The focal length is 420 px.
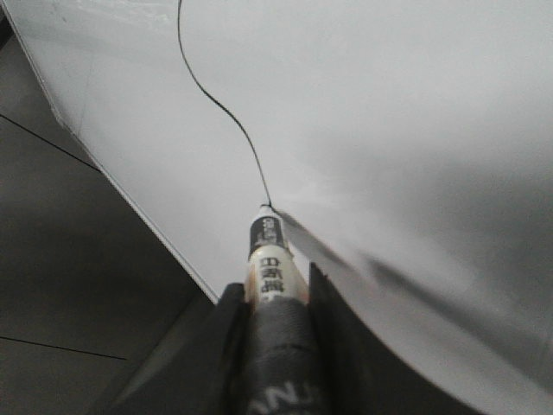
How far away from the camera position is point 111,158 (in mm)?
499

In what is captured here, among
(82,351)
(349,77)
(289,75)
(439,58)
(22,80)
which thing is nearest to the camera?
(439,58)

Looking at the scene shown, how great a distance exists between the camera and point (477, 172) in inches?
3.91

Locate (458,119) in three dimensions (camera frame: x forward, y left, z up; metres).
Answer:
(0.097, -0.042, 0.018)

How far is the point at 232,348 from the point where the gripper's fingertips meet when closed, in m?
0.04

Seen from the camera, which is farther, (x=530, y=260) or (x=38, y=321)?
(x=38, y=321)

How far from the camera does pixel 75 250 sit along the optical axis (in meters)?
0.95

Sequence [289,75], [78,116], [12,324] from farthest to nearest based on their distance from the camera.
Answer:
[12,324], [78,116], [289,75]

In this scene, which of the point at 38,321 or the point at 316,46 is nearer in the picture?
the point at 316,46

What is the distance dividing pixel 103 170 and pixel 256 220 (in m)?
0.48

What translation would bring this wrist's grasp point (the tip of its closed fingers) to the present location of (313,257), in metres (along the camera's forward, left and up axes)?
(0.073, -0.015, 0.005)

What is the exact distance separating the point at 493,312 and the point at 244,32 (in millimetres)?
118

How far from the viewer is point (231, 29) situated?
15.7 cm

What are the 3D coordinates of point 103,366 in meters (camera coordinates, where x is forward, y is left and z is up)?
(1.182, 0.470, -0.464)

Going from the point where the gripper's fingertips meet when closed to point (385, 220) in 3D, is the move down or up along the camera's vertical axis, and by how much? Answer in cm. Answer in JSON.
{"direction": "up", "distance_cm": 2.5}

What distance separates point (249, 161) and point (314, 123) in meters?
0.06

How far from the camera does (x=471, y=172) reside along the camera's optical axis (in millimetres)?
101

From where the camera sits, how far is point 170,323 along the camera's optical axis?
50.85 inches

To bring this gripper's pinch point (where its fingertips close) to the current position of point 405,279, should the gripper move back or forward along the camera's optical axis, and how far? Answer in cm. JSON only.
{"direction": "forward", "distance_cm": 2.5}

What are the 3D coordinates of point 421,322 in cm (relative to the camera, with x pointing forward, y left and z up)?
(14.5, -5.0, -4.2)

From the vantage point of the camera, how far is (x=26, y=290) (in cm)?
92.2

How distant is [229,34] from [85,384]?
1259mm

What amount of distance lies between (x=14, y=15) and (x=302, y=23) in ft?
2.02

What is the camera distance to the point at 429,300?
0.14m

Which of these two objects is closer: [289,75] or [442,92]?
[442,92]

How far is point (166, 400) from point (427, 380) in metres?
0.04

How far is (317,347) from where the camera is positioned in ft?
0.27
